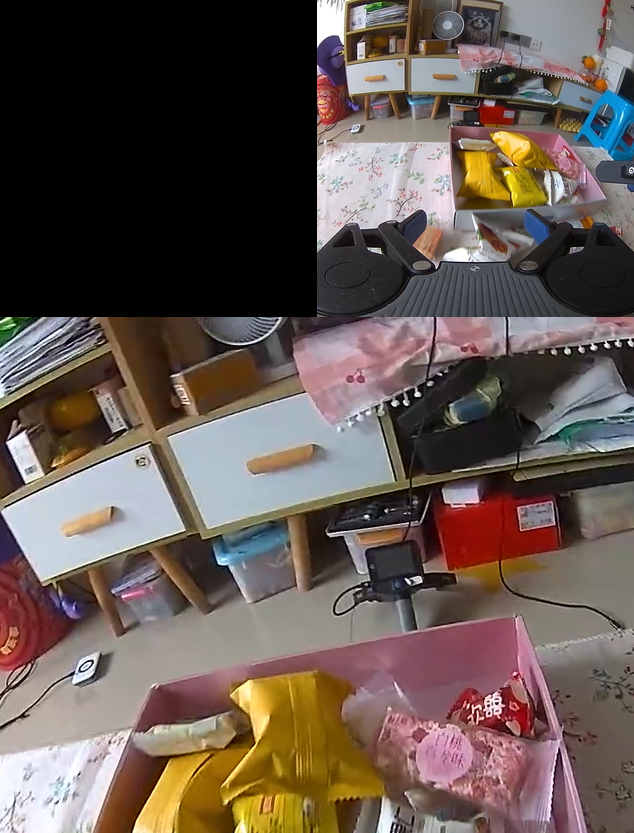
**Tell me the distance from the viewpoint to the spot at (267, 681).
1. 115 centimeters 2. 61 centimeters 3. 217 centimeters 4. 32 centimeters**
4.

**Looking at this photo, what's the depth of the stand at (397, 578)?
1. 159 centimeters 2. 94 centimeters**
2.

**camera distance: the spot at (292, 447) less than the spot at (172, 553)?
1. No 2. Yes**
2.

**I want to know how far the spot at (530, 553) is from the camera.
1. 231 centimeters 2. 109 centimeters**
2.

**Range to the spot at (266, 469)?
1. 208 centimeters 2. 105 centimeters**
2.

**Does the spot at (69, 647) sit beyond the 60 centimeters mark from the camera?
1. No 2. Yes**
2.

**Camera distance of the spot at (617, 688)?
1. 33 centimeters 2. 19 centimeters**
1.

